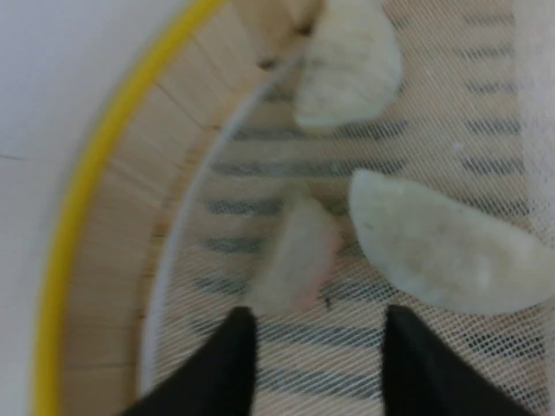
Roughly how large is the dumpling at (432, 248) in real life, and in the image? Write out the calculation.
True size: about 6.6 cm
Endpoints: (350, 211), (546, 299)
Apparent size = sqrt((546 - 350)^2 + (299 - 211)^2) = 215 px
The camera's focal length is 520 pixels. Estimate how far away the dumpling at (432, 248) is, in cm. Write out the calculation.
Distance = focal length * true size / apparent size = 520 * 6.6 / 215 = 16.0 cm
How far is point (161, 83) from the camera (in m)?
0.16
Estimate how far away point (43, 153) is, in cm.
15.2
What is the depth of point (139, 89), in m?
0.16
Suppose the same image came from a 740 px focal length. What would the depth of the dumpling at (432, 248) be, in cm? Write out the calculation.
Distance = focal length * true size / apparent size = 740 * 6.6 / 215 = 22.7 cm
